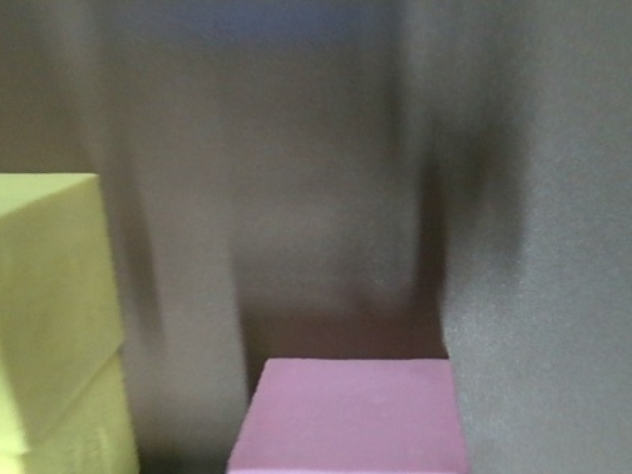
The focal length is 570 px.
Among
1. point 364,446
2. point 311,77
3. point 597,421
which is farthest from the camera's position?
point 597,421

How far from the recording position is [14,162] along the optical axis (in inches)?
7.41

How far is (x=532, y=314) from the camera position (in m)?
0.184

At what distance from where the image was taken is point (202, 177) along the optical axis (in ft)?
0.600

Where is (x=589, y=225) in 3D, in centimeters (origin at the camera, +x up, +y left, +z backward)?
(0.3, -8.4, -17.4)

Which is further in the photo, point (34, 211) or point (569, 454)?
point (569, 454)

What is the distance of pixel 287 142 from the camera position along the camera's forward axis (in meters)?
0.177

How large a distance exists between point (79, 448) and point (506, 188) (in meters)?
0.153

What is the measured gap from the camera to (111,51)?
17.5cm

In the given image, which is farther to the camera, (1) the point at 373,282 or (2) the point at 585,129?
(1) the point at 373,282

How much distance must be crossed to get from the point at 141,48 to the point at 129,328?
0.303 ft

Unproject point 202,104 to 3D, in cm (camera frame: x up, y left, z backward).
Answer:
(3.9, 3.4, -17.6)

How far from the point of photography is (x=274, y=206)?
183mm

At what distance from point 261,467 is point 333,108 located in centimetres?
10.3

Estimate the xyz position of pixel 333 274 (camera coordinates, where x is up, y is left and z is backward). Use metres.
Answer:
(-0.013, -0.006, -0.187)

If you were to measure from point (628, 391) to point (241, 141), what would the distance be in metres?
0.154

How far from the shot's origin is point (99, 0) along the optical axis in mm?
171

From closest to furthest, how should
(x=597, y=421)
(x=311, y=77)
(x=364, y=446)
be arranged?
1. (x=364, y=446)
2. (x=311, y=77)
3. (x=597, y=421)

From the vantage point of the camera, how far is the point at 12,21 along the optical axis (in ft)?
0.576

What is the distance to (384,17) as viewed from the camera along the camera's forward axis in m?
0.164

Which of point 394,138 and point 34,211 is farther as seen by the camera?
point 394,138

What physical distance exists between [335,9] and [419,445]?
0.122 m
